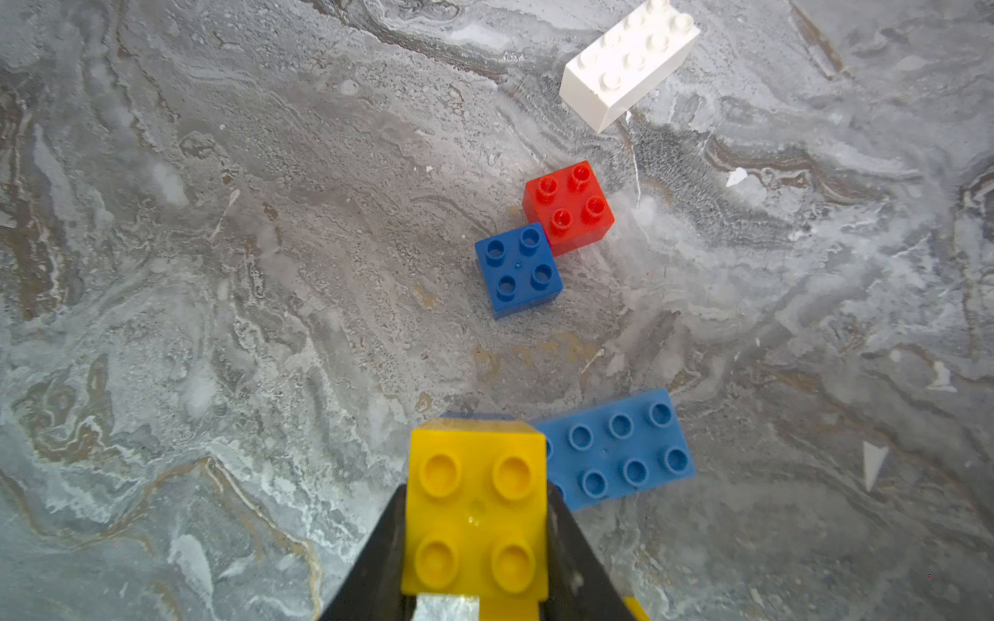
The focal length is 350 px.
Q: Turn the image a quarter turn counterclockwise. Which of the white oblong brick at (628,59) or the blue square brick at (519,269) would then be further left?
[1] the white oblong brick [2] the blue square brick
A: 1
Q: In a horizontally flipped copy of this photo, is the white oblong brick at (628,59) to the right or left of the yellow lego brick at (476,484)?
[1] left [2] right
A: 1
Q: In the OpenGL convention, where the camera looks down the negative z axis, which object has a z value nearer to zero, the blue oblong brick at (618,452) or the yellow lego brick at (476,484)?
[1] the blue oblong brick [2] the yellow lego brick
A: 2
